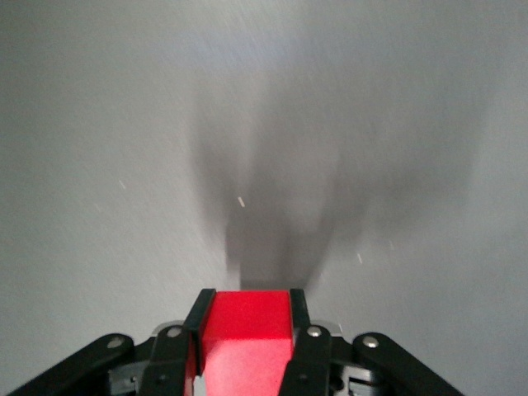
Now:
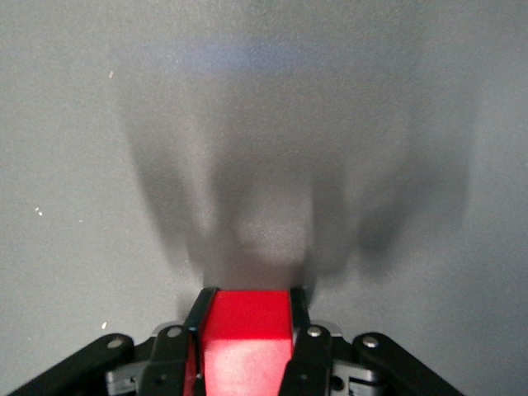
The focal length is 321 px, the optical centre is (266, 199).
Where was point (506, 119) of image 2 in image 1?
out of view
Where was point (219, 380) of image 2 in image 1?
moved
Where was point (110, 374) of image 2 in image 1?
on the gripper
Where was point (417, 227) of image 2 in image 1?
out of view
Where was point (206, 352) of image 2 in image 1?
moved
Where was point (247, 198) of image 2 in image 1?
out of view
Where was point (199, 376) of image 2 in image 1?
moved
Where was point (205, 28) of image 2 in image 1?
hidden
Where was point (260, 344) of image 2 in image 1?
moved
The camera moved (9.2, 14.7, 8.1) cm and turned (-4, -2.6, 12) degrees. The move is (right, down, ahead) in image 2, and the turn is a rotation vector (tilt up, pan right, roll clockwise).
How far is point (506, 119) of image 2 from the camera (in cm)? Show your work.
Match in image 1: out of view, so can't triangulate
Depth by eye ≈ 12.3 cm
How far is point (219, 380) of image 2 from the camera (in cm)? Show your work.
Match in image 1: it moved, so can't triangulate
Depth by eye ≈ 12.0 cm
